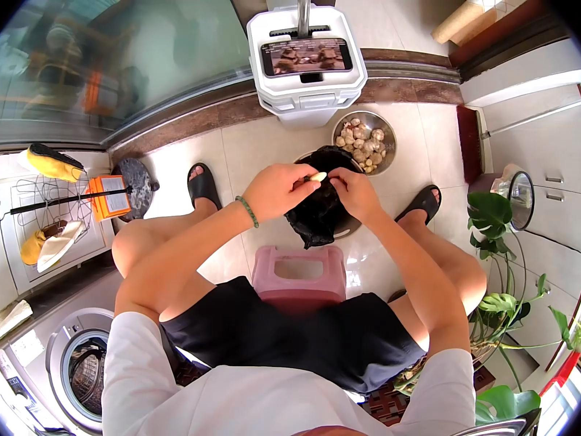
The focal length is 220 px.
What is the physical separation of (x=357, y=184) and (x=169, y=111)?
30.48 inches

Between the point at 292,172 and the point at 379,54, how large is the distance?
2.630 ft

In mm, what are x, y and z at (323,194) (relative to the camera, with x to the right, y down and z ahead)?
(121, -89, 819)

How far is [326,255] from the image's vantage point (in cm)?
77.0

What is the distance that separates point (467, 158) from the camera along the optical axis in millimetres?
726

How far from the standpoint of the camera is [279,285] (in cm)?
60.8

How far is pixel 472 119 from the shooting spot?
64.8 centimetres

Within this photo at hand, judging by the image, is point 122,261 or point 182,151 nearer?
point 122,261

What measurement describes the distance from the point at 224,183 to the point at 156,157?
35.4cm

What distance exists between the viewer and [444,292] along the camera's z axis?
28.9cm

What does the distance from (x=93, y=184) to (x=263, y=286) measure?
799mm

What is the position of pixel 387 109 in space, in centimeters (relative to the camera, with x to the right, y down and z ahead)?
(37.8, -42.2, 73.5)

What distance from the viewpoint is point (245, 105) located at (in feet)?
2.491

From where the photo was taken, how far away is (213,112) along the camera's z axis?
0.762 m

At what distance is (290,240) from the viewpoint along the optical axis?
85.7 cm

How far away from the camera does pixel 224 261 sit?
0.883 metres

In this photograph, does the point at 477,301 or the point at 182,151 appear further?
the point at 182,151

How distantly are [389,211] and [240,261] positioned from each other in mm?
605

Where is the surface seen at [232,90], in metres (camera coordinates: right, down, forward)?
(-0.220, -0.490, 0.738)

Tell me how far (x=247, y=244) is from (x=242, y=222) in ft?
1.835
